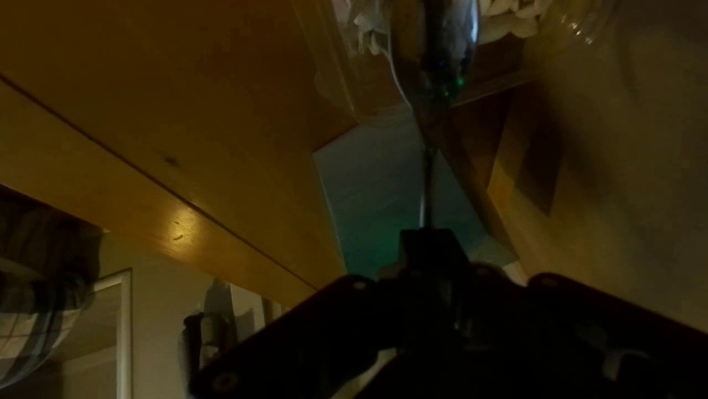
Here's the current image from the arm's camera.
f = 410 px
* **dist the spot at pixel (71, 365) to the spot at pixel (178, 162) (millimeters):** 3613
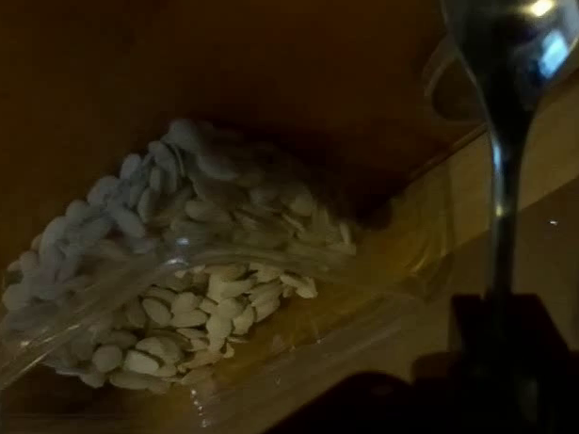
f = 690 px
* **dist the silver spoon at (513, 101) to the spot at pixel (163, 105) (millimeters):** 148
